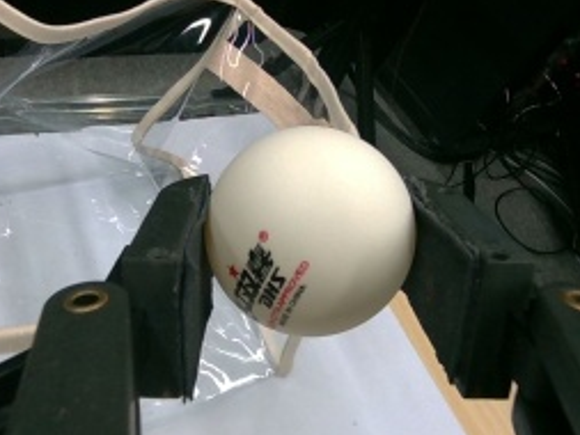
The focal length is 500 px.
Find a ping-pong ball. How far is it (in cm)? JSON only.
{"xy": [310, 211], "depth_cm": 8.2}
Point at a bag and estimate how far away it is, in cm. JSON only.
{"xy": [44, 120], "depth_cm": 39.2}
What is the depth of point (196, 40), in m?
0.365
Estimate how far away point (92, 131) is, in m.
0.451
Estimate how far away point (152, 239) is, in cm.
7.7
